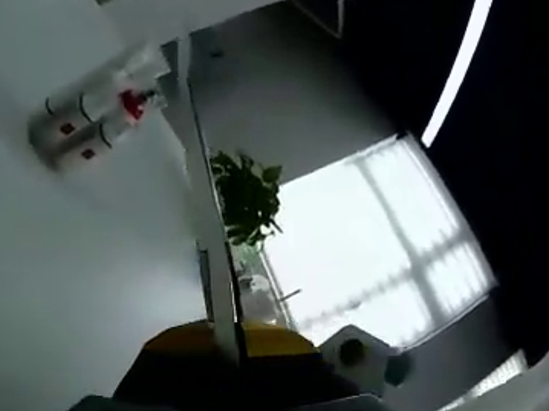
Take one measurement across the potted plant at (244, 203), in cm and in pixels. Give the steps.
Physical size ≈ 37.8 cm
Endpoints: (242, 244), (247, 154)
Size in pixels = √((247 - 242)² + (244 - 154)²) = 90 px
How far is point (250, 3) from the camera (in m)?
2.759
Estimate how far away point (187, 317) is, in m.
0.606
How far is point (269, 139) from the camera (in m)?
2.905
